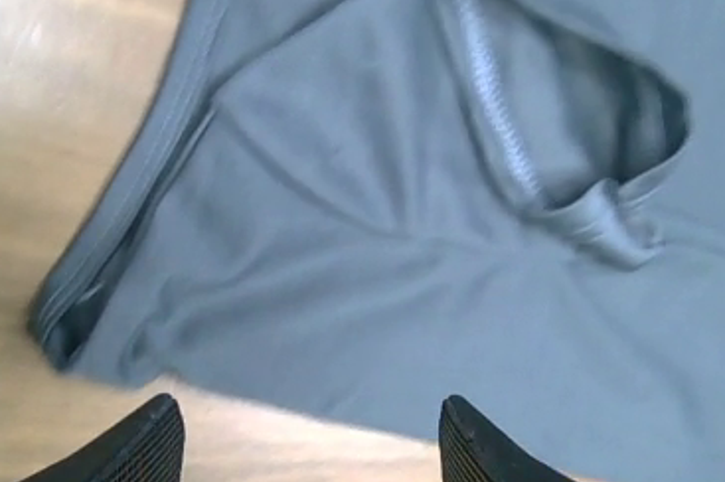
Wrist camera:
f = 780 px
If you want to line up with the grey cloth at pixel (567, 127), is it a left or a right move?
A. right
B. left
A.
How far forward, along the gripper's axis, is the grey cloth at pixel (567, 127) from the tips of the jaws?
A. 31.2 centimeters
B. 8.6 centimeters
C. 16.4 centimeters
C.
